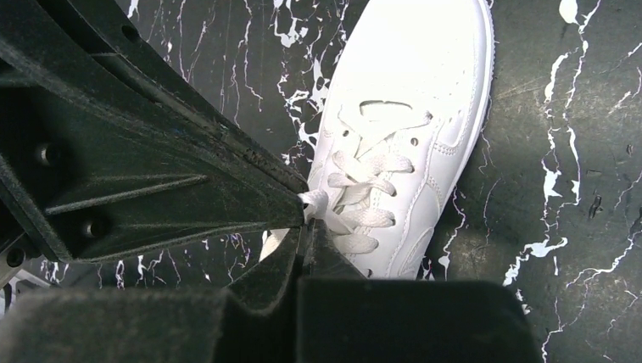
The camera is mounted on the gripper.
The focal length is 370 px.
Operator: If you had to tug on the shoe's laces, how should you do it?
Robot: Pinch a lace firmly and pull gently.
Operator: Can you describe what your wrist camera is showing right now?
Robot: I'm looking down at a white lace-up shoe on a black surface streaked with white, marble-like veins. My dark gripper reaches in from the left and bottom, with its tips at the laces. A small bit of something grey and silvery is also visible at the lower left edge.
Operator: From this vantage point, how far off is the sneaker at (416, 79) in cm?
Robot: 17.8
